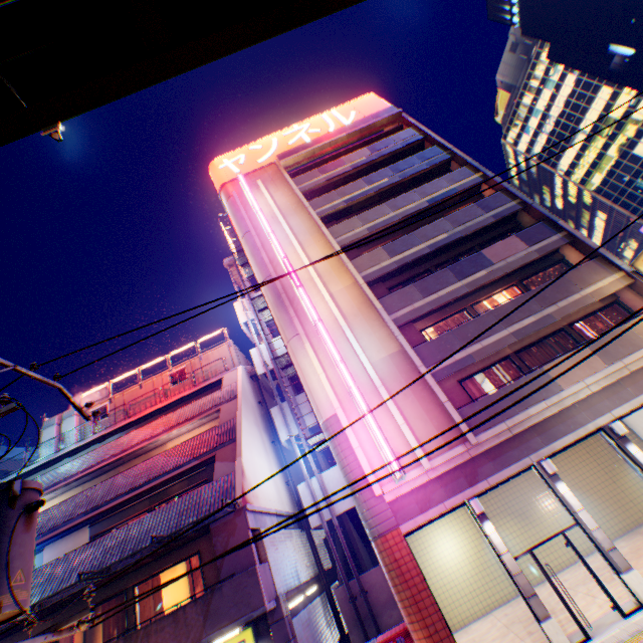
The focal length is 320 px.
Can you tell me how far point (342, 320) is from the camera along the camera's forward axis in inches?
618

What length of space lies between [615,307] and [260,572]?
19.0 m

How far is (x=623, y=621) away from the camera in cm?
912

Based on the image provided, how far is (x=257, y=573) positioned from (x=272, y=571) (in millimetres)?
1273

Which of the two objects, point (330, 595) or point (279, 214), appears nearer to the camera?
point (330, 595)

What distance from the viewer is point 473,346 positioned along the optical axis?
13.9m

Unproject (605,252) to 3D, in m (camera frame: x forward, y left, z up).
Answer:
(14.98, -13.22, 3.21)

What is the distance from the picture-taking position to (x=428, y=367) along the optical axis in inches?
543

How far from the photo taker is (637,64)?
40.2 meters

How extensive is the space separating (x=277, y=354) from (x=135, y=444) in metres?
9.45

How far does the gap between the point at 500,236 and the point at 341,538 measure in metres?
18.3

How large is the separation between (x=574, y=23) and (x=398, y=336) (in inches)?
2366

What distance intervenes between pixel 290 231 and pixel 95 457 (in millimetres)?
17537

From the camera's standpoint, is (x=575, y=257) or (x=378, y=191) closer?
(x=575, y=257)

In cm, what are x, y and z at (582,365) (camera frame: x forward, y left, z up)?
(1265, -1026, -172)

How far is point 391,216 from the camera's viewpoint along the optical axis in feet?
62.9

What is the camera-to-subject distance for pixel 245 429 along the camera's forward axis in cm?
1605

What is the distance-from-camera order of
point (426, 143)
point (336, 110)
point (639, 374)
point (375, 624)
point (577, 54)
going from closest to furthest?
point (639, 374) < point (375, 624) < point (426, 143) < point (336, 110) < point (577, 54)

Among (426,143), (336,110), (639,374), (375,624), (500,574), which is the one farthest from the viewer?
(336,110)

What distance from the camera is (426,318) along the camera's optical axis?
1658 cm

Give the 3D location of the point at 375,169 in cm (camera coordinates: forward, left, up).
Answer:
(2383, -398, 1128)

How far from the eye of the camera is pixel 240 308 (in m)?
24.3

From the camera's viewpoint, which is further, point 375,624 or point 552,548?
point 552,548
